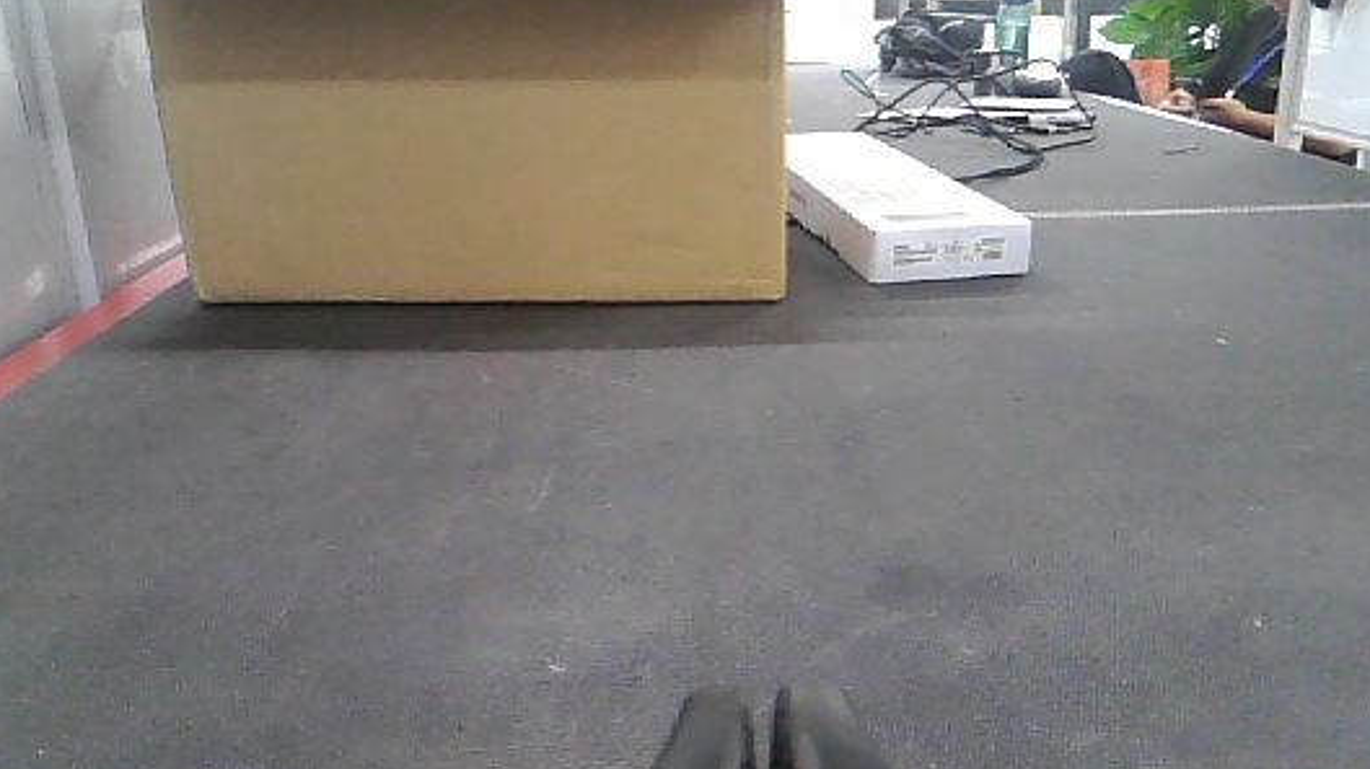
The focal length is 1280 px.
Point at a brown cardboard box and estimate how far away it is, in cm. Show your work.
Location: (431, 133)
Opposite edges: (164, 132), (783, 132)
Apparent size = 783 - 164 = 619 px
Physical size: about 44.1 cm
Depth = focal length * physical size / apparent size = 1280 * 44.1 / 619 = 91.2 cm
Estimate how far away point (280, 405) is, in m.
0.768
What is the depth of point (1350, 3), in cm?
164.8
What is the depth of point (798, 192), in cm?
125.4
